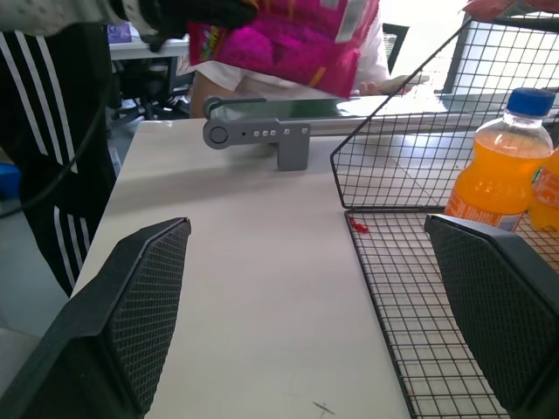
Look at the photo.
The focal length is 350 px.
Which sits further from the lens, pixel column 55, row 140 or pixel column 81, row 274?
pixel column 55, row 140

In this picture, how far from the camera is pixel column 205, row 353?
249 millimetres

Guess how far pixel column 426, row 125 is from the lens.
503 millimetres

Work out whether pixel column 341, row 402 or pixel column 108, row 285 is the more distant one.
pixel column 341, row 402

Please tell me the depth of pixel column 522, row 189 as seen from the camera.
286 millimetres

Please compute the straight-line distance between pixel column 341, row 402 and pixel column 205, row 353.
99 millimetres

